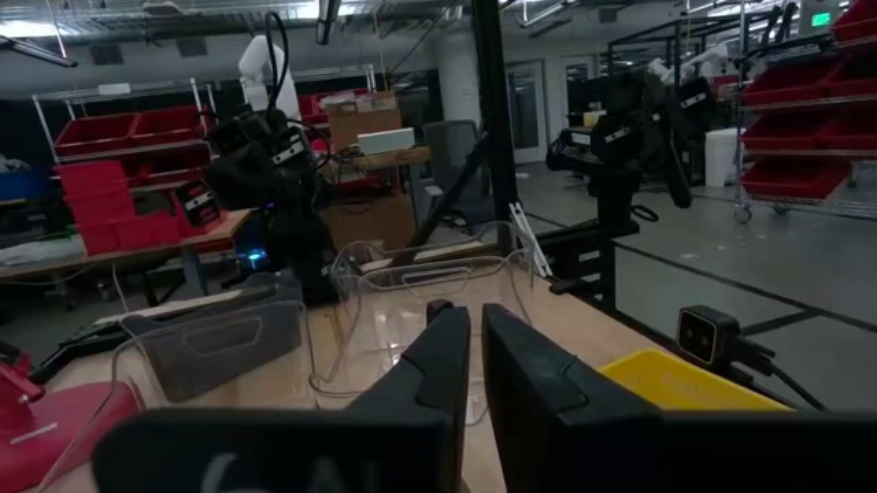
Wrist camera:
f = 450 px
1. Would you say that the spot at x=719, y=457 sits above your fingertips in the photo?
no
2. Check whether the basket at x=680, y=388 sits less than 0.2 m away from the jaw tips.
no
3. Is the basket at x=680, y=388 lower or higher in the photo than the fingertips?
lower
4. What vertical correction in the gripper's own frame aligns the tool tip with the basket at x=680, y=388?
down by 0.164 m
